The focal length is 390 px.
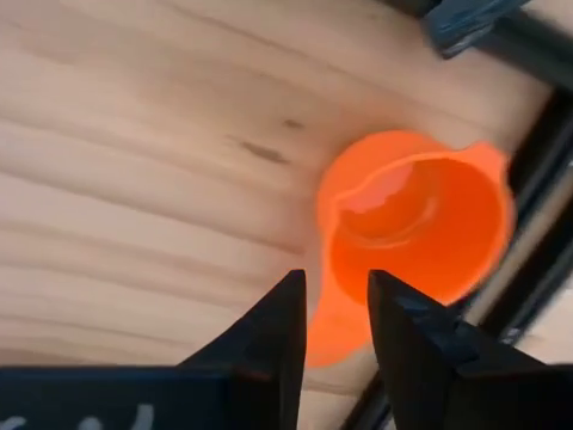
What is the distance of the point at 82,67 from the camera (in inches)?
6.87

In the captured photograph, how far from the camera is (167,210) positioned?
0.211 meters

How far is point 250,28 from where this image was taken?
0.568 feet

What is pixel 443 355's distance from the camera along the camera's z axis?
0.201ft

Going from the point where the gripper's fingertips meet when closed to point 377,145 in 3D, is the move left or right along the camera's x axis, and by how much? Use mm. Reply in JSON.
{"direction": "right", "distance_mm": 29}

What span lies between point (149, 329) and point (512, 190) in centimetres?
23.2

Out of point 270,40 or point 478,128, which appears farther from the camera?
point 478,128

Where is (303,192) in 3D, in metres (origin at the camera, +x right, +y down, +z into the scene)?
(0.010, -0.012, 0.214)

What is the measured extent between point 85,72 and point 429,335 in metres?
0.179

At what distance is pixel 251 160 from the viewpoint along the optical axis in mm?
202

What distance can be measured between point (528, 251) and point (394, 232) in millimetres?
98

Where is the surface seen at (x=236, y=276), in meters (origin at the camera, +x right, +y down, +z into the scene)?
(-0.030, 0.037, 0.235)

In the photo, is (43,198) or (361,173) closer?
(361,173)

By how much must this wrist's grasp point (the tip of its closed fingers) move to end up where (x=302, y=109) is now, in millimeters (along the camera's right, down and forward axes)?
(-8, -72, 84)

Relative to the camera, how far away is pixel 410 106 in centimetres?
19.7

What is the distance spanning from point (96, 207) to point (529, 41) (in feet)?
0.736

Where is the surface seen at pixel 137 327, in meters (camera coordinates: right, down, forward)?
(-0.093, 0.071, 0.246)

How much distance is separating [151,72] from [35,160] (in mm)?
72

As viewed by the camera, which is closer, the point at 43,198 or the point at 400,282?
the point at 400,282

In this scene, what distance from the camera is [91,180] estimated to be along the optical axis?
199 mm

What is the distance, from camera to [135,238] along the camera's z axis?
0.216 metres

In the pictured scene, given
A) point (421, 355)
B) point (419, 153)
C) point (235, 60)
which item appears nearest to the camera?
point (421, 355)

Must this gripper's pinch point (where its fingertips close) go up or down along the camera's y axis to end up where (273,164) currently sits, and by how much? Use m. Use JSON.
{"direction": "up", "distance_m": 0.046}

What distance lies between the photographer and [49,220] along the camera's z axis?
20.7cm

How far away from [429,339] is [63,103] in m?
0.185

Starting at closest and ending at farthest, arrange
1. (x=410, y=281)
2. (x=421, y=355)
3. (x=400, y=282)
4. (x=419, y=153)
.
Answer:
(x=421, y=355)
(x=400, y=282)
(x=419, y=153)
(x=410, y=281)

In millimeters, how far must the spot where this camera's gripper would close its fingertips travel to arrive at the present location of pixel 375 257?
116
